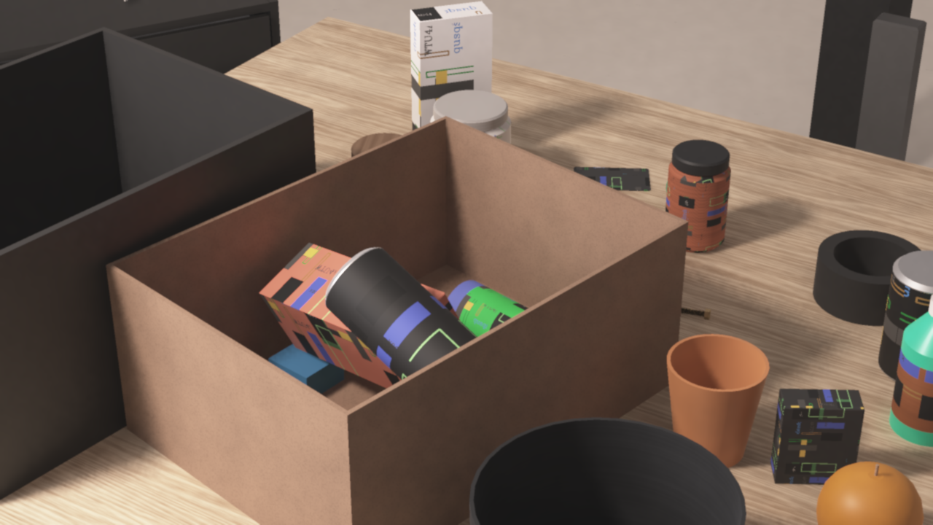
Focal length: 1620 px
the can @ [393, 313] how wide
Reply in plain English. About 0.2 ft across.
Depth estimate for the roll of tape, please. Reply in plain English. 5.2 ft or so.
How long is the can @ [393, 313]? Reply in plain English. Roughly 0.4 ft.
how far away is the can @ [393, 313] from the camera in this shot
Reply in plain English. The can @ [393, 313] sits about 4.2 ft away.
